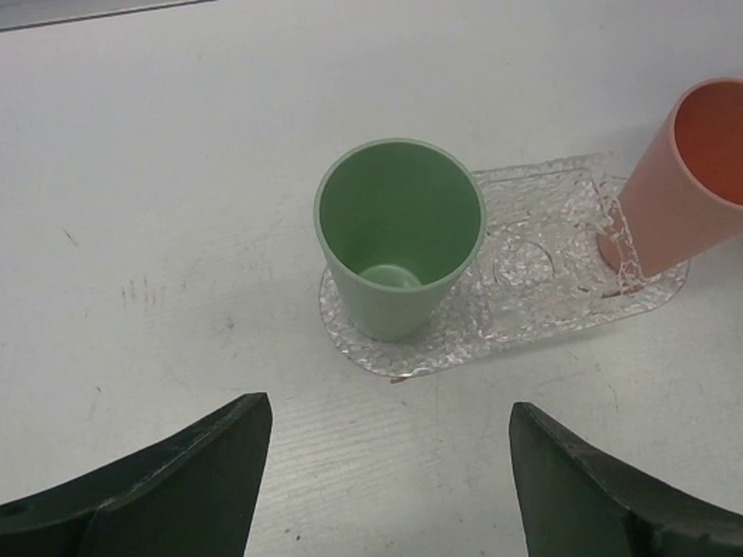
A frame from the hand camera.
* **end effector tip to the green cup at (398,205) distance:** 8.6 in
